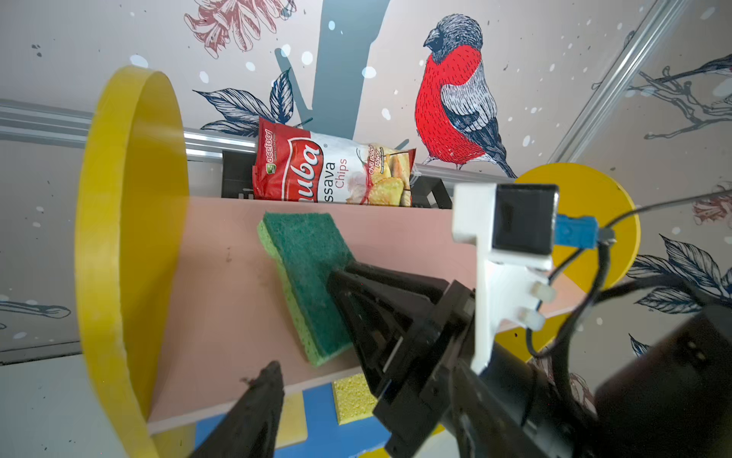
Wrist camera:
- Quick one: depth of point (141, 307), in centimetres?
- In this image, the depth of point (141, 307) is roughly 12 cm.
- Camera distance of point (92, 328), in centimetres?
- Point (92, 328) sits 10 cm from the camera.
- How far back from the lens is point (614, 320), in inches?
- From where the picture was taken, point (614, 320) is about 23 in away.
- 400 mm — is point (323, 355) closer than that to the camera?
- yes
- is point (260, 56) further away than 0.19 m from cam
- yes
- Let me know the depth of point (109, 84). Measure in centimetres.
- In camera coordinates, point (109, 84) has a depth of 12 cm.
